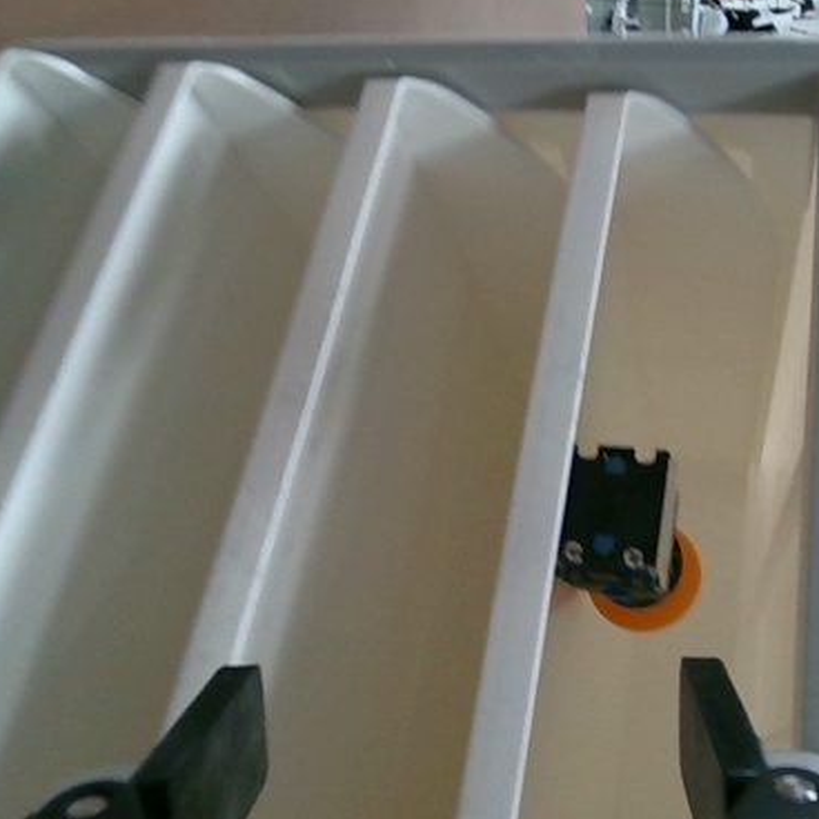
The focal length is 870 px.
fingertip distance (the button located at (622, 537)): 0.07 m
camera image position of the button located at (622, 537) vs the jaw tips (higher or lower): higher
